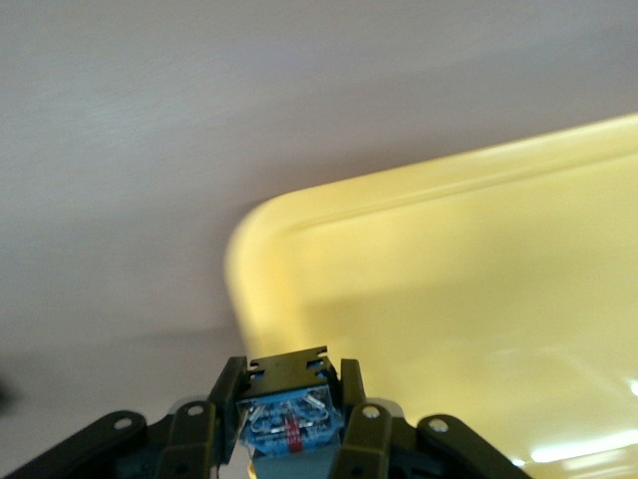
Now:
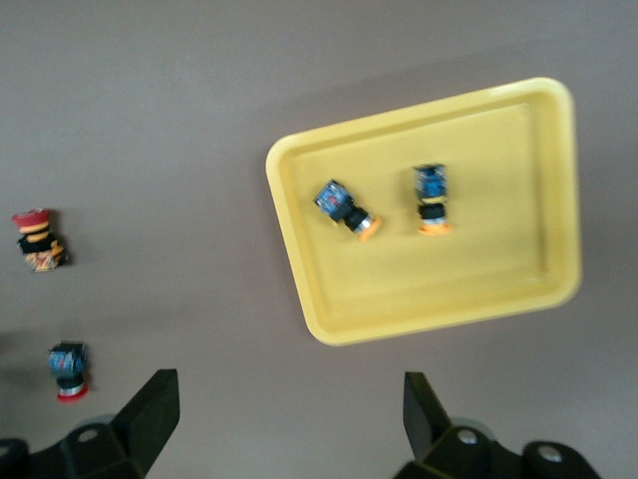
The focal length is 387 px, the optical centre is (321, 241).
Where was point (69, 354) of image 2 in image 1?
out of view
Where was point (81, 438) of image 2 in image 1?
on the gripper
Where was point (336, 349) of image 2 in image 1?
out of view
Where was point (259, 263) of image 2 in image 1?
hidden
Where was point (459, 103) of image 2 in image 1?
out of view
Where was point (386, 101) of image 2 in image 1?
[488, 117]
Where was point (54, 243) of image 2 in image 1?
out of view
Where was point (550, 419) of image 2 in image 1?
out of view
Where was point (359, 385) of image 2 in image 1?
out of view
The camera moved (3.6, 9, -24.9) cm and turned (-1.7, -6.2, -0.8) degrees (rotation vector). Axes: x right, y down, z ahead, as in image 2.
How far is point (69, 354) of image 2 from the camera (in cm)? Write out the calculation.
In image 1: out of view, so can't triangulate
Depth: about 52.0 cm
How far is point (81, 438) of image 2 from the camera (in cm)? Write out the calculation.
In image 1: it moves with the camera, so can't triangulate
Depth: about 10.3 cm
